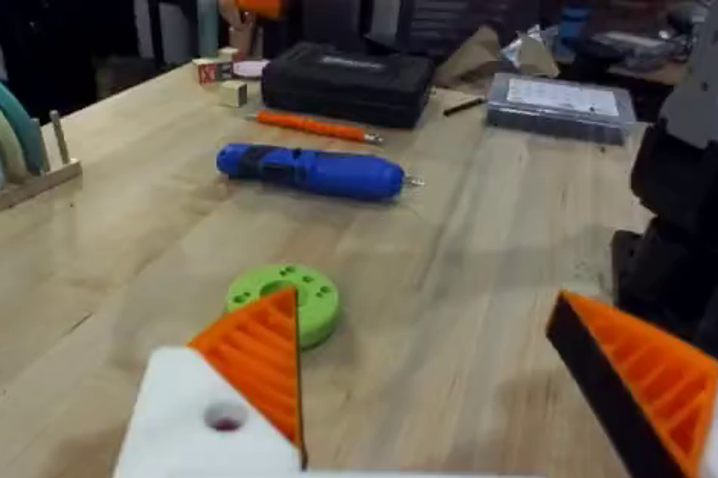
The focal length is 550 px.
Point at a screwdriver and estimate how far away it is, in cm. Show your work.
Position in the image: (334, 174)
Opposite edges: (216, 162), (421, 183)
Size in pixels = √((421 - 216)² + (183 - 162)²) = 206 px
Actual size ≈ 23.6 cm
Depth = focal length · actual size / size in pixels = 550 · 23.6 / 206 = 63.0 cm
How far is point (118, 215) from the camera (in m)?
0.557
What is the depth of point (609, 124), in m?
0.753
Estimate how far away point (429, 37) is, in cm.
181.1
